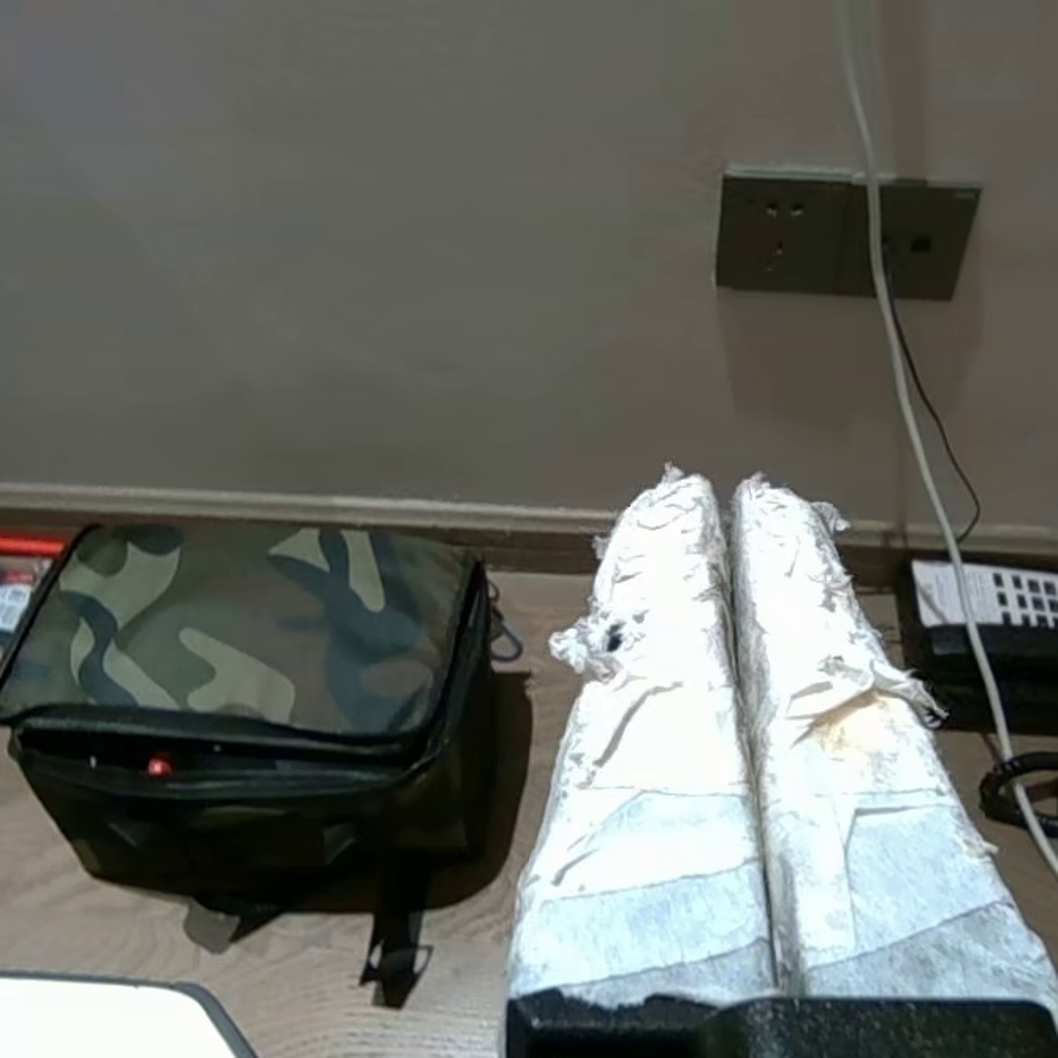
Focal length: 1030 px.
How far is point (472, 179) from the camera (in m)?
0.731
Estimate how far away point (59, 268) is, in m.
0.809
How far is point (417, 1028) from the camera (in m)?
0.728
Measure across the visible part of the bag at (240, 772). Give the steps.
Real size ≈ 29.8 cm
Opposite edges: (240, 523), (240, 913)
Apparent size = 913 - 523 = 390 px
